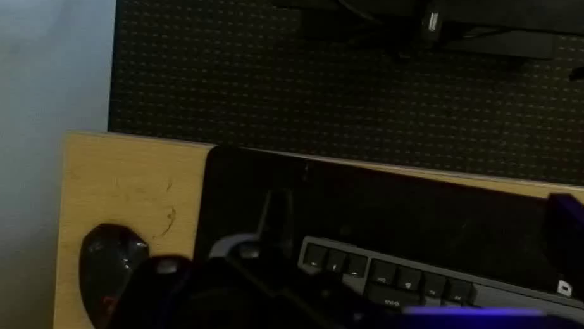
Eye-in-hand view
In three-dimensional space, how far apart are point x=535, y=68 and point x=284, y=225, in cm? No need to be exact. 119 centimetres
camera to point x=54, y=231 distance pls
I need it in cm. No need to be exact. 109 centimetres
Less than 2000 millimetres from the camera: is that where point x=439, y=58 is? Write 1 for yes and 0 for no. 1
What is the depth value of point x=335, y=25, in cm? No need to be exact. 112 centimetres
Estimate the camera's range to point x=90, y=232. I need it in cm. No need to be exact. 47 centimetres
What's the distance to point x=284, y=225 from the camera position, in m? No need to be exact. 0.13 metres
